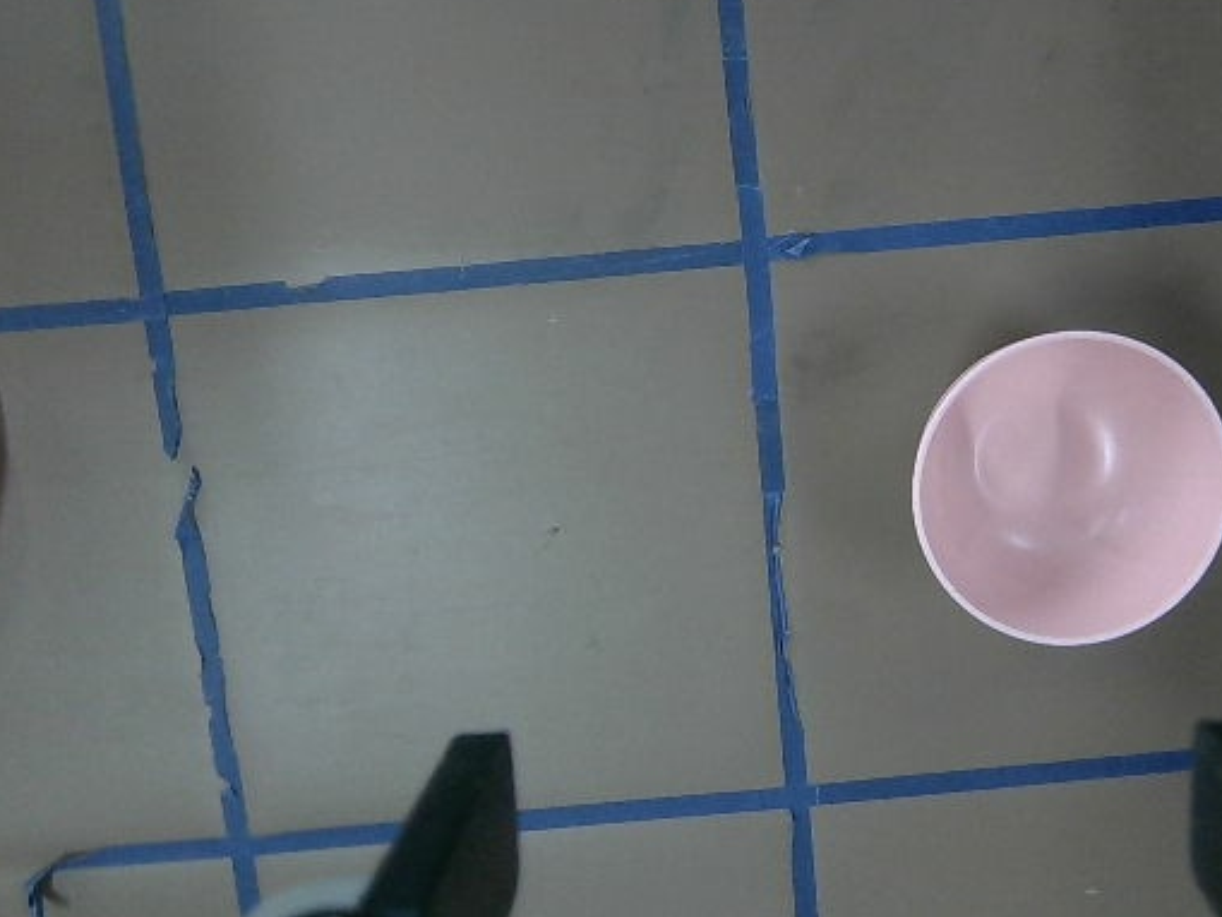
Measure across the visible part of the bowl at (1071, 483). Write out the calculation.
Actual size ~ 11.9 cm
Edges: (1074, 332), (1074, 644)
Size in the image = 644 - 332 = 312 px
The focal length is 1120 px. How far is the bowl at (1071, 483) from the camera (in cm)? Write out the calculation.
Depth = focal length * actual size / size in the image = 1120 * 11.9 / 312 = 42.7 cm
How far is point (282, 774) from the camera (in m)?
0.48
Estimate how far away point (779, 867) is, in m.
0.49
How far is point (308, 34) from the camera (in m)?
0.43
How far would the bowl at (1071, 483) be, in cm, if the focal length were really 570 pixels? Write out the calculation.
Depth = focal length * actual size / size in the image = 570 * 11.9 / 312 = 21.7 cm
